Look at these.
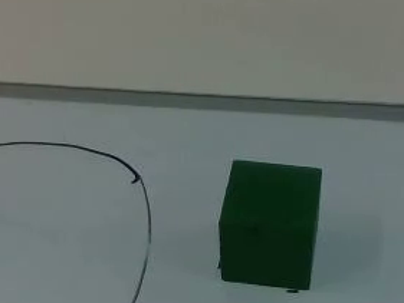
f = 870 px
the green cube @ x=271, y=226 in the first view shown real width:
5.0 centimetres
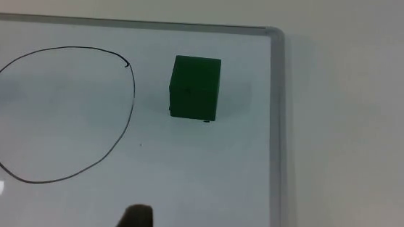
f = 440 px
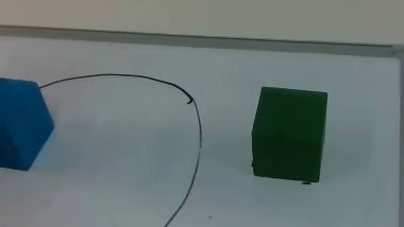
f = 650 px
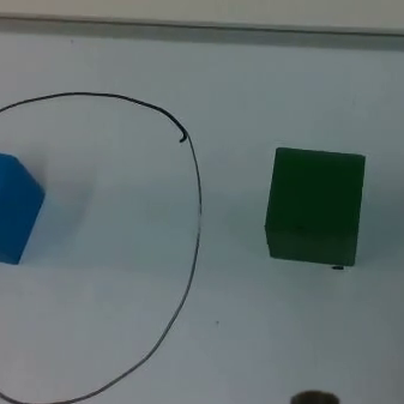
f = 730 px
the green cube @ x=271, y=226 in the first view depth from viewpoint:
44.5 centimetres
